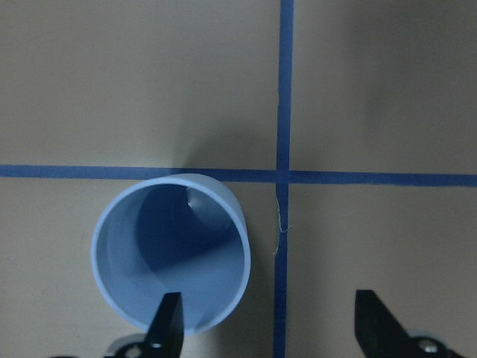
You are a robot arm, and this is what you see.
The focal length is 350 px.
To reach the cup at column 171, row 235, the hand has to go left.
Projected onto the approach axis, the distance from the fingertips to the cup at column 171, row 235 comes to 10 centimeters.
